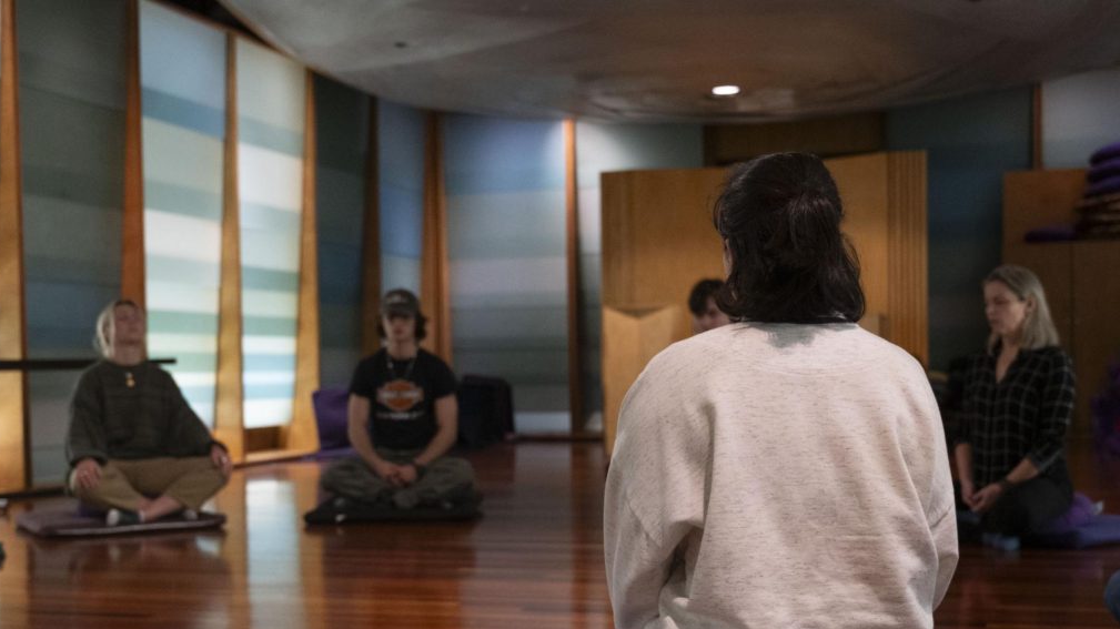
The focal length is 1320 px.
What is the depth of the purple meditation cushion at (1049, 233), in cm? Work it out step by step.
Edge pixels: (1023, 236), (1076, 232)
Actual span: about 38.9 cm
Apparent span = sqrt((1076 - 1023)^2 + (236 - 232)^2) = 53 px
Depth = focal length * actual span / apparent span = 1320 * 38.9 / 53 = 968.8 cm
